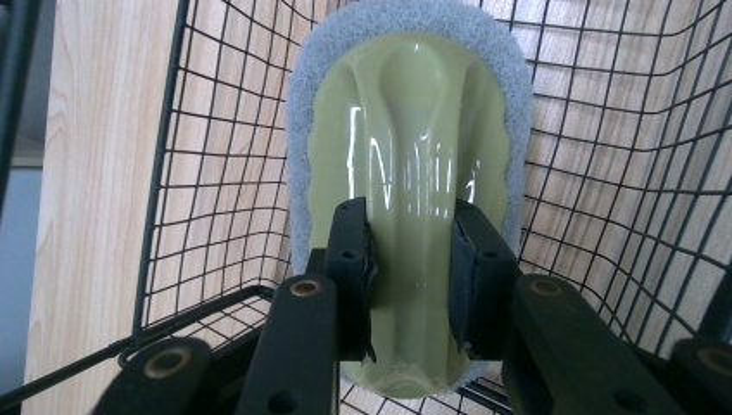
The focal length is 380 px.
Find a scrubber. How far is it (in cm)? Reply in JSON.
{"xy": [410, 95], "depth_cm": 8.8}
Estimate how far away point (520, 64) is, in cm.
10.0
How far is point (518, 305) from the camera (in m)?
0.07
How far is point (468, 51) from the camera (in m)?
0.10
